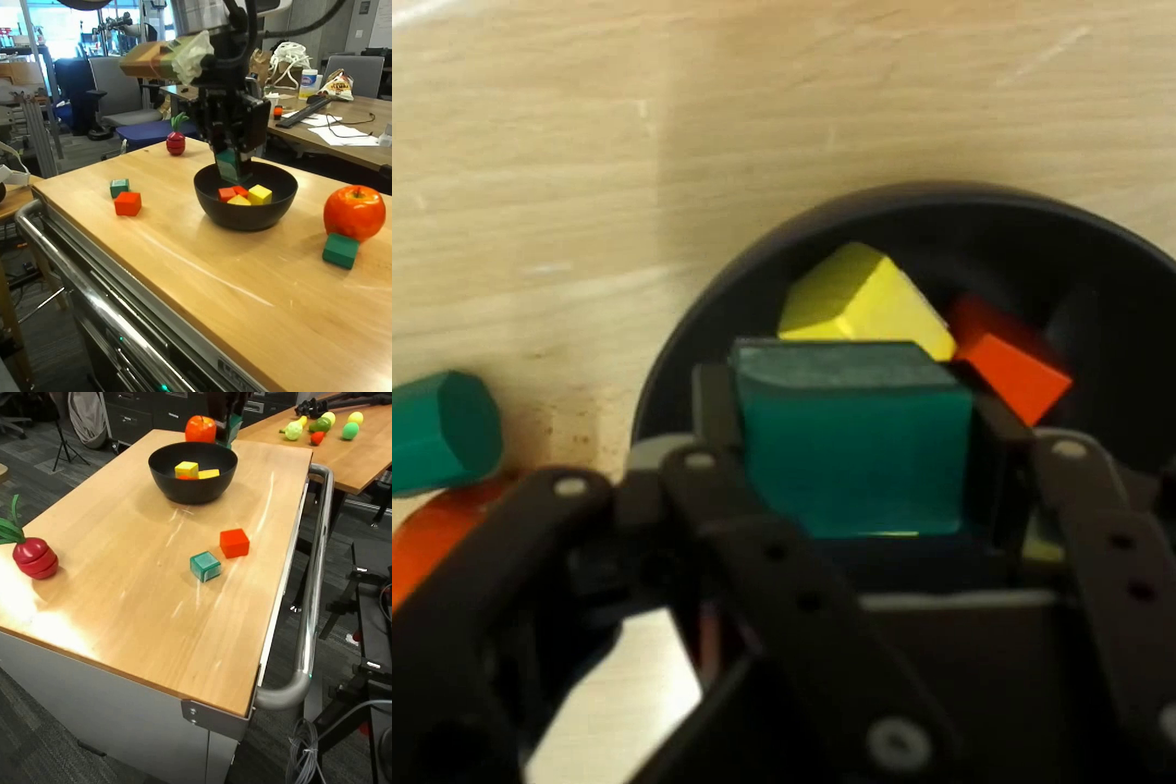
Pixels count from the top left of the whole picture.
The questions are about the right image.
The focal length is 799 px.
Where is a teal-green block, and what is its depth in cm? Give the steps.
Location: (852, 463)
Opposite edges: (743, 437), (971, 442)
Size in pixels = √((971 − 743)² + (442 − 437)²) = 228 px
Real size ≈ 4.1 cm
Distance from the camera = focal length × real size ÷ size in pixels = 799 × 4.1 ÷ 228 = 14.4 cm
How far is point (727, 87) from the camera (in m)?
0.249
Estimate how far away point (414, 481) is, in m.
0.280
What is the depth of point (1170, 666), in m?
0.075
